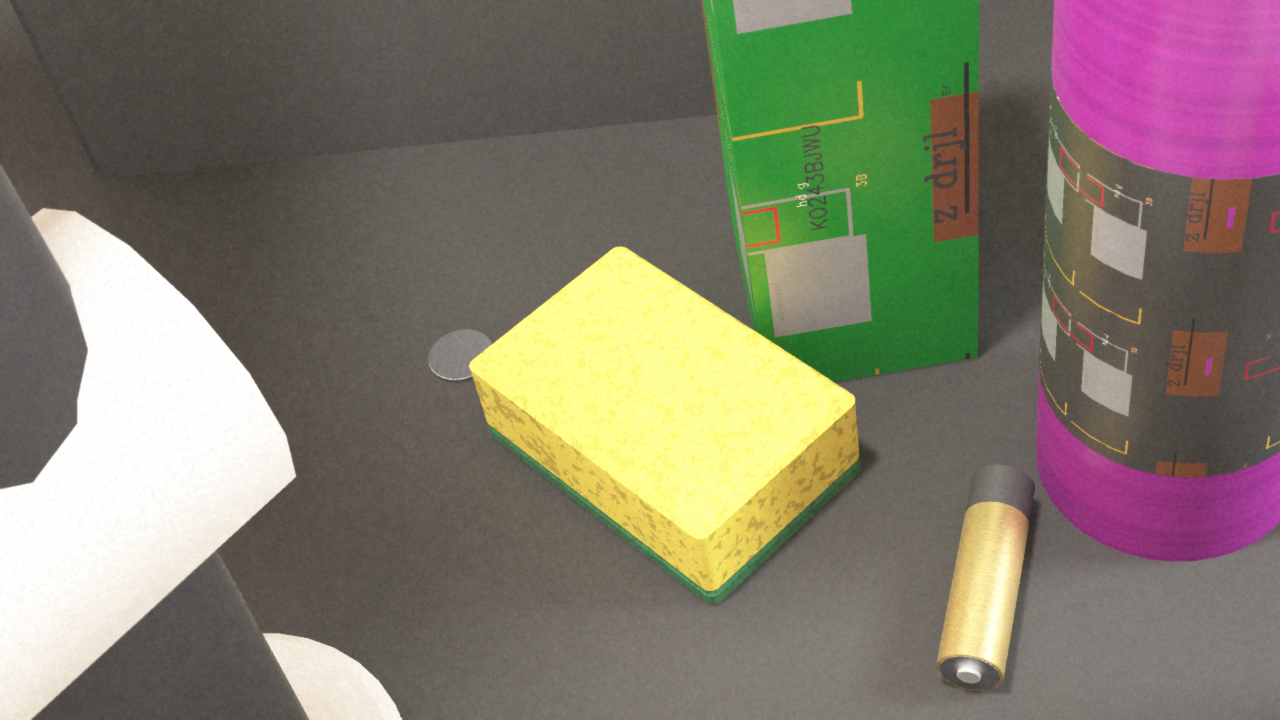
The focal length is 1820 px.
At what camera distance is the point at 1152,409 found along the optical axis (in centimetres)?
46.9

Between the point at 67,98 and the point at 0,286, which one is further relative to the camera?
the point at 67,98

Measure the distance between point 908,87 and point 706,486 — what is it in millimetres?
123

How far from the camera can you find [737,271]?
0.614 meters

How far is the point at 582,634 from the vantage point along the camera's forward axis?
0.528 meters

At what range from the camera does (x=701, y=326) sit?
21.70 inches

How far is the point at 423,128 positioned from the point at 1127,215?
0.319 meters

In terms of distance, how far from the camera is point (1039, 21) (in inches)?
26.62

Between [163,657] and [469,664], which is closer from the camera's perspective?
[163,657]

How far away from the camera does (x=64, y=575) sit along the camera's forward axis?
0.340m

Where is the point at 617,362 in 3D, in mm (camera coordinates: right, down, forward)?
(-7, 1, 546)

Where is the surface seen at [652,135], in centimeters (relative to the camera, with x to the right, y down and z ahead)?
(0.5, -8.2, 66.5)

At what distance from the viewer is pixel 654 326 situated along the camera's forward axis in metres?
0.554

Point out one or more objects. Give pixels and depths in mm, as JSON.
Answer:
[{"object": "battery", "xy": [986, 578], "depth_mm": 500}]

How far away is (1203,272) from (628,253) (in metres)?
0.202

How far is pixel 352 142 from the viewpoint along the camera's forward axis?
67.8 cm

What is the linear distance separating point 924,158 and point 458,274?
0.625 ft
